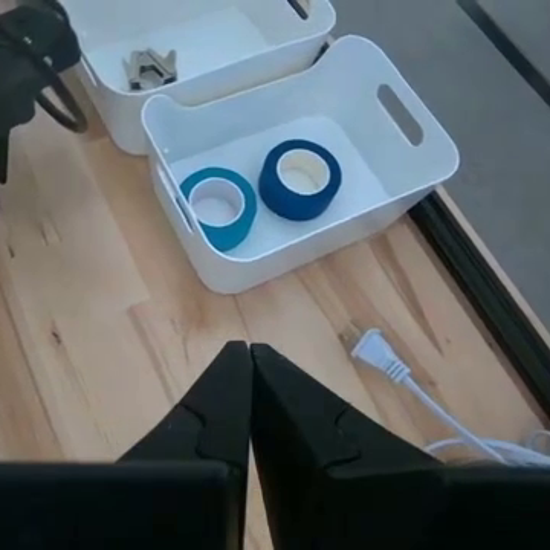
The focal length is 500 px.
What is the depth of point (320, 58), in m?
0.401
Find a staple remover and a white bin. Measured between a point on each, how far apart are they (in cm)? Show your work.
Staple remover: at (153, 64), depth ≈ 42.2 cm
White bin: at (404, 118), depth ≈ 39.7 cm
Gap across the image ≈ 21.0 cm
Depth gap = 42.2 - 39.7 = 2.5 cm
Total distance = sqrt(gap across the image^2 + depth gap^2) = sqrt(21.0^2 + 2.5^2) = 21.1 cm
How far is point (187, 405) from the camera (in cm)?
7.4
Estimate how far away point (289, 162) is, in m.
0.394
